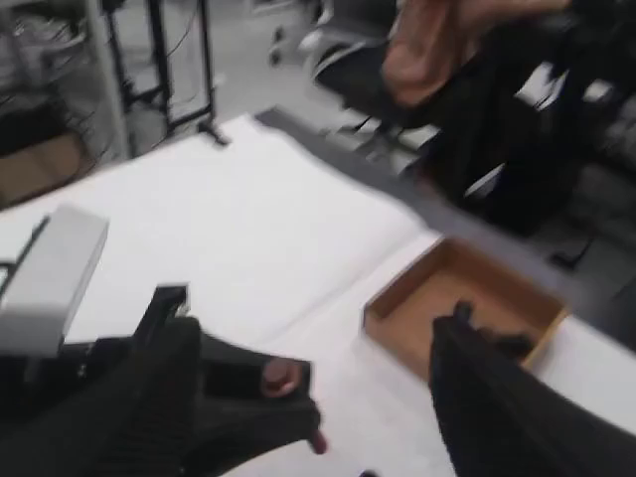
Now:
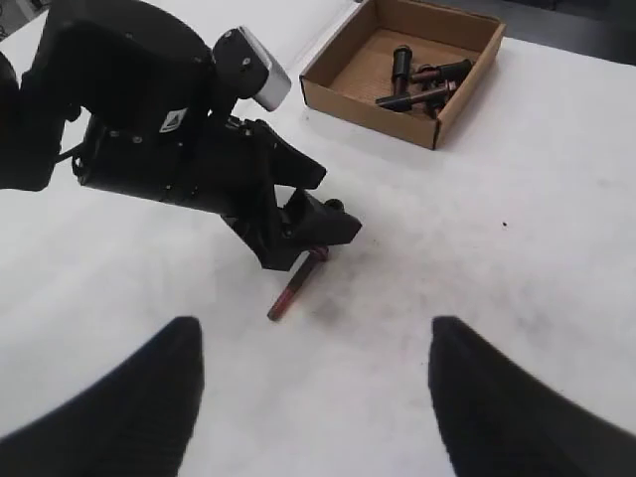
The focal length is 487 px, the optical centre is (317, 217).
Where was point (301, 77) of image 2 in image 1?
[365, 308]
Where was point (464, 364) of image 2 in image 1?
on the gripper
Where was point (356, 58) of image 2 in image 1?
[416, 293]
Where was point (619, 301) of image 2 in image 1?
out of view
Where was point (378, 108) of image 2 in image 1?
hidden
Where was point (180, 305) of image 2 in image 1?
out of view
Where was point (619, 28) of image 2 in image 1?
out of view
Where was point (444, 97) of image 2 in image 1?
hidden
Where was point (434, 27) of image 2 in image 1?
[496, 287]
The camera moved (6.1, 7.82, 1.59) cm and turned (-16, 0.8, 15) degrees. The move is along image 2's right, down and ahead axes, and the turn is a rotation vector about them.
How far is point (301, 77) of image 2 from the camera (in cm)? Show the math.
Match in image 1: (365, 308)
Lens distortion: small
Corrected for the turn = (365, 308) rotated by (16, -0.8, -15) degrees = (362, 158)
Shift in y = 158 − 77 = 81 px
Pixels from centre = 158 − 217 = -59 px
Depth = (focal length × move down − pixels from centre × move ahead) ÷ shift = (487 × 7.82 − (-59) × 1.59) ÷ 81 = (3808.34 − (-93.81)) ÷ 81 = 3902.15 ÷ 81 = 48.2 cm
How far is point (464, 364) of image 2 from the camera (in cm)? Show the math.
Match in image 1: it moves with the camera, so can't triangulate
Depth by eye ≈ 9.7 cm
